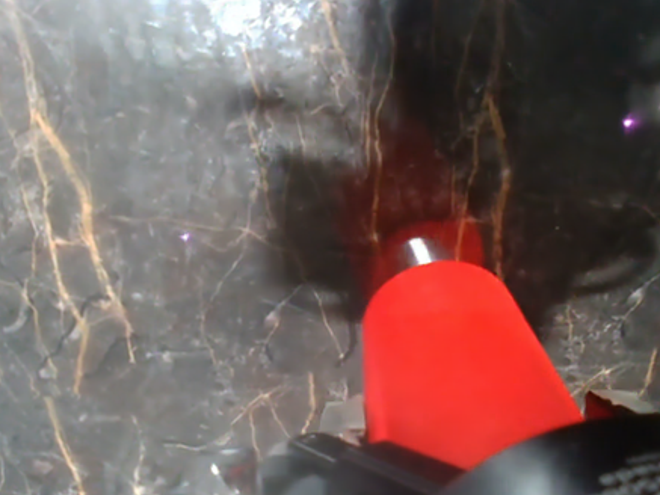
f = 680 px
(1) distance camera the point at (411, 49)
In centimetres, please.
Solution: 21.9 centimeters
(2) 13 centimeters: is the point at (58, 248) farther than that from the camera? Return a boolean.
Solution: True
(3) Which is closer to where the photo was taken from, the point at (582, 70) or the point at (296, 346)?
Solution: The point at (582, 70)
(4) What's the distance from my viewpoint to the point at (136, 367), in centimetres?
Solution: 27.6 centimeters
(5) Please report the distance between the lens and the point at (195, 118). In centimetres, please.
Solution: 22.6 centimeters
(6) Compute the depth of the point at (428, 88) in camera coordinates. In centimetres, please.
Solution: 22.6 centimeters
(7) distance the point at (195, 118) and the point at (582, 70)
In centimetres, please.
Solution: 12.9 centimeters
